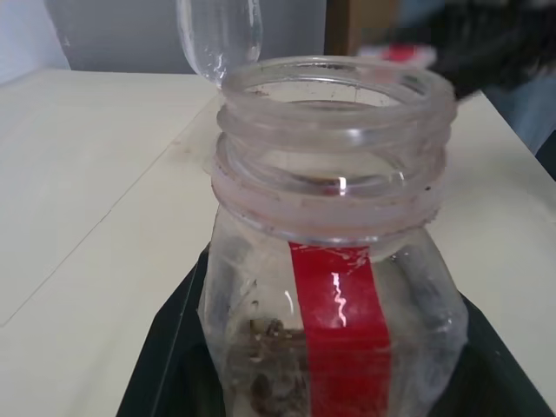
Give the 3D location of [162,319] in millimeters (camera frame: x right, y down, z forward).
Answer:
(-22, 21, 66)

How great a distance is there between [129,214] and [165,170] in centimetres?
7.2

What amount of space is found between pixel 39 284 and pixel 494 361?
275 mm

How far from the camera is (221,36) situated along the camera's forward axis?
0.251 m

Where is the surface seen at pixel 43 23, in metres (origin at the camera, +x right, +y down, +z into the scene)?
(-0.466, -0.371, 0.671)

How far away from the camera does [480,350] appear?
0.063m

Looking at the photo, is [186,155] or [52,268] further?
[186,155]

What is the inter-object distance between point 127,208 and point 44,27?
0.615 m

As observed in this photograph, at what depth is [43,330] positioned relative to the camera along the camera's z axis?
0.211m

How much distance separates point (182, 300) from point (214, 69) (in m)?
0.229

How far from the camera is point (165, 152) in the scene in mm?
386

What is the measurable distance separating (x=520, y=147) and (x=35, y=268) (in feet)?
1.554

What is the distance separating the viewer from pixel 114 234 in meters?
0.279

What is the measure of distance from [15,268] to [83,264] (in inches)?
2.01

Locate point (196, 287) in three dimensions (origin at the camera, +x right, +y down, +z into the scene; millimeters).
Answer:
(-17, 16, 73)

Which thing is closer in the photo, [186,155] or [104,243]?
[104,243]

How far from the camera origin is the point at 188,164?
36.4 cm

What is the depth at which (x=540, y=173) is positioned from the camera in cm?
33.1

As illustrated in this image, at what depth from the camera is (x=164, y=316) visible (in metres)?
0.067

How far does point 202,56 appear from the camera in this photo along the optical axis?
25.1 centimetres
